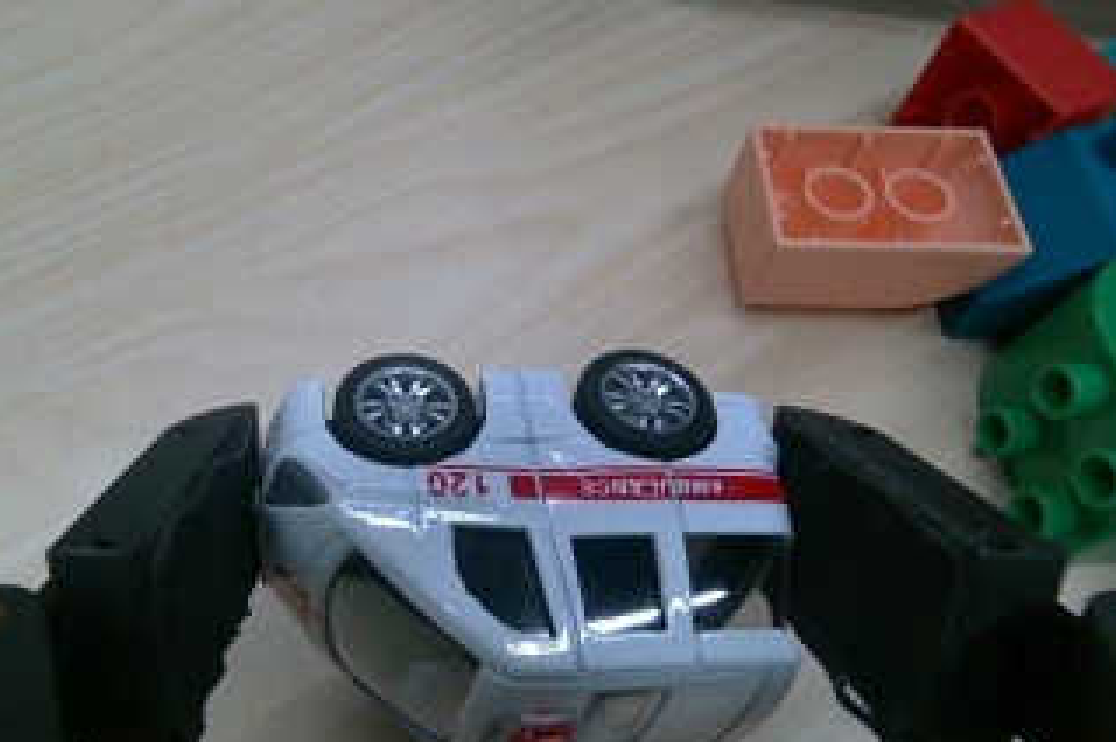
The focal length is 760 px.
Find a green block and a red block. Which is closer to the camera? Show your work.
Green block: at (1093, 411), depth ≈ 12.5 cm
Red block: at (1016, 71), depth ≈ 15.2 cm
Comparison: 12.5 < 15.2
Closer to the camera: green block
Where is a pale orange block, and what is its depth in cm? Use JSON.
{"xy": [872, 222], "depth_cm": 15.0}
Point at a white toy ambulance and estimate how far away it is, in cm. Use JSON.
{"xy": [523, 540], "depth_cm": 7.7}
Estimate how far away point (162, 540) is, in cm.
6.9
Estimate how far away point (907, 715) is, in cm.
7.2
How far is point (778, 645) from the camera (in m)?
0.077
